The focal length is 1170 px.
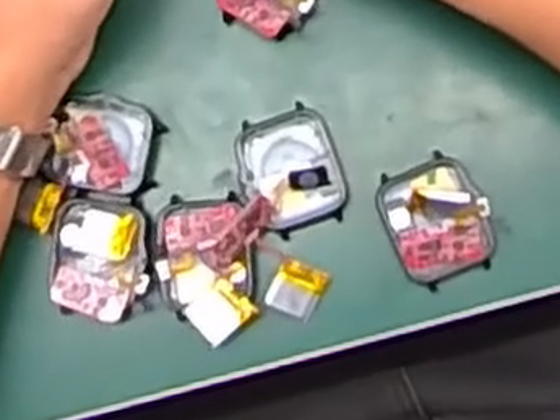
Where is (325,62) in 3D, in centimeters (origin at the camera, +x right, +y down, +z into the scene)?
(1.8, -5.9, 46.7)

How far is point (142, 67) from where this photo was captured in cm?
47.3

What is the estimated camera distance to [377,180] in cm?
46.3

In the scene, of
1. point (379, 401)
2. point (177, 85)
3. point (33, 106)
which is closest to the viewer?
point (33, 106)

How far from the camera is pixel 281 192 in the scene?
46.0 centimetres

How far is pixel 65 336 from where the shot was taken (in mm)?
466

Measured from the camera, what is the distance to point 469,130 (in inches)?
18.10

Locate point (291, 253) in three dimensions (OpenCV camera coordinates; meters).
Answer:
(0.005, 0.017, 0.464)

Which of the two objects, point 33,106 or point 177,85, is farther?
point 177,85

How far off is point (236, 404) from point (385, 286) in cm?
23.0

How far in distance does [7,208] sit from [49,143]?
0.030 meters

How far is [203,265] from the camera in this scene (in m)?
0.458

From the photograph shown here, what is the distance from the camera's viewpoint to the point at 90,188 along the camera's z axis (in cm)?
46.4

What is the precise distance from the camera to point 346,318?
0.470m

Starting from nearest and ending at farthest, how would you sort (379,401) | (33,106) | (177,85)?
(33,106), (177,85), (379,401)

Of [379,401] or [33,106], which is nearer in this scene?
[33,106]

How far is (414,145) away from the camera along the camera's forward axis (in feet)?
1.515

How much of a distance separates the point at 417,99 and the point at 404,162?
0.084 ft

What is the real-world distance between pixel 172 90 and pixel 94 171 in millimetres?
46

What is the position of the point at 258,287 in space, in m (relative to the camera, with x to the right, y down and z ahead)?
(-0.008, 0.031, 0.463)
